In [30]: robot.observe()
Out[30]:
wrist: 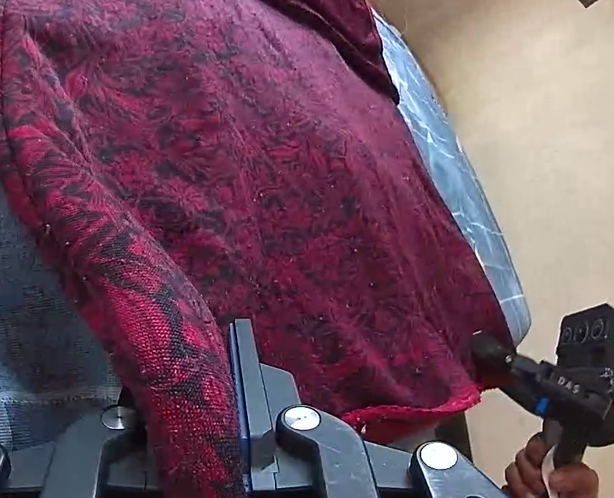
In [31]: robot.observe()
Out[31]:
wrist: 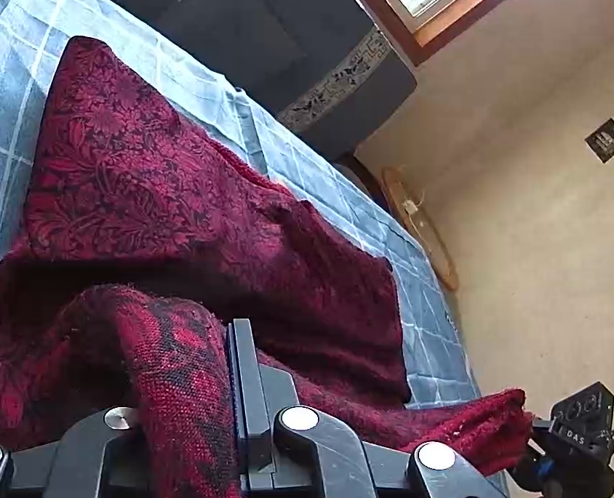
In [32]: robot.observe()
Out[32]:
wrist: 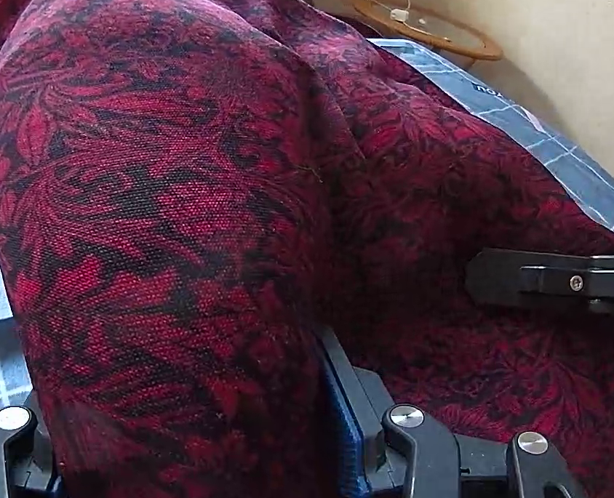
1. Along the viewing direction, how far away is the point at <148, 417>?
2.8 in
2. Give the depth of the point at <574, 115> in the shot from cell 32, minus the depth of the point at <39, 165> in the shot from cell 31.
49.6 in
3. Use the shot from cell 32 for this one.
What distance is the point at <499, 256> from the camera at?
6.9 in
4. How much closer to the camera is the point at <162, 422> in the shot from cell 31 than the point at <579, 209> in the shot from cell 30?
59.1 in
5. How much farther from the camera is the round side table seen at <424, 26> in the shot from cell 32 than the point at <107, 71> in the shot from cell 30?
47.5 in
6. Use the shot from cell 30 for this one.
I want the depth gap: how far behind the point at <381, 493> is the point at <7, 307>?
1.1 in
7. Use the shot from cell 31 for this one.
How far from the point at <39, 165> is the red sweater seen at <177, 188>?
3.3 in
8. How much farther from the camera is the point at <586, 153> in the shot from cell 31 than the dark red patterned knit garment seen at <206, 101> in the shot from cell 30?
62.3 in
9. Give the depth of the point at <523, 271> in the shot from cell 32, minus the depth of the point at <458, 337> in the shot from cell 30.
-7.8 in
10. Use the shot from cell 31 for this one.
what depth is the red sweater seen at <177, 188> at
10.1 in
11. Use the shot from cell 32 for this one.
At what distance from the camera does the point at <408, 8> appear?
61.4 in
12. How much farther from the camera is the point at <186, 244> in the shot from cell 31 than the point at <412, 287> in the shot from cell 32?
2.8 in
